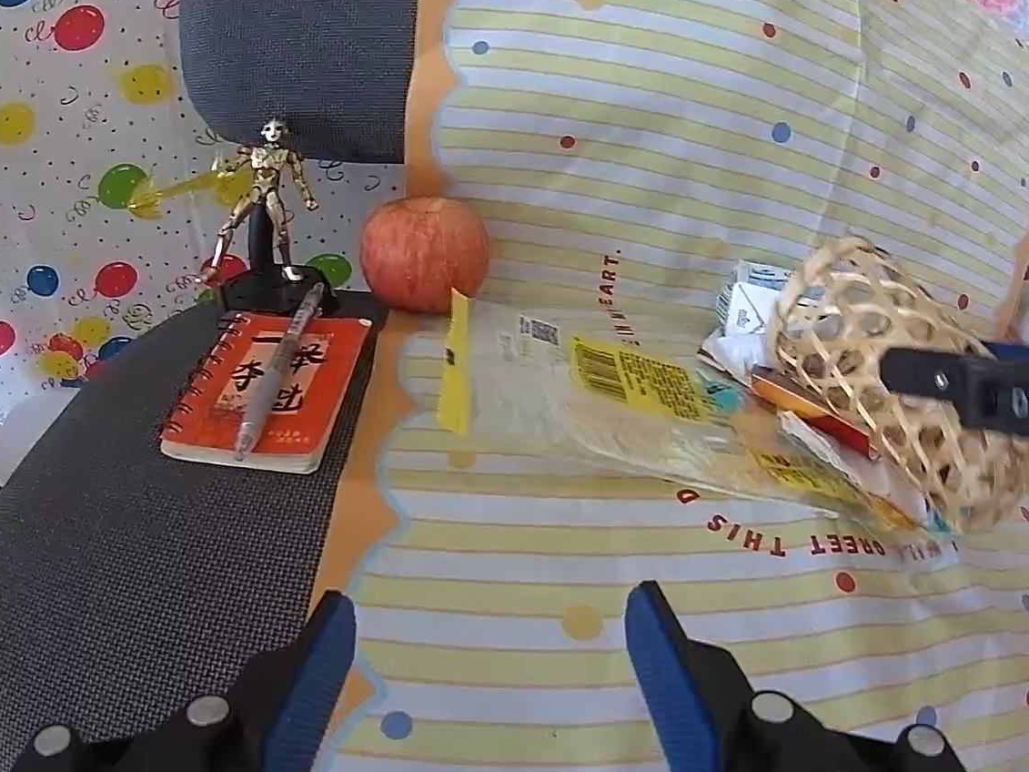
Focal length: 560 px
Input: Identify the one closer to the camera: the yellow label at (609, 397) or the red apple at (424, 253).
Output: The yellow label, it seems.
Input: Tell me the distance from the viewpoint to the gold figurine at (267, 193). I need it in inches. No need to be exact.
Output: Depth: 11in.
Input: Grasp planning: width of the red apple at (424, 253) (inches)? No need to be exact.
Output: I'd say 3in.
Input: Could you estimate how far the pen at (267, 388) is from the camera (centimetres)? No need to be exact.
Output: Maybe 24cm.
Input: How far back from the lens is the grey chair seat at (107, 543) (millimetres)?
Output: I'd estimate 190mm.
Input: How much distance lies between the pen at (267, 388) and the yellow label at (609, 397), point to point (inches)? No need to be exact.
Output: Around 6in.
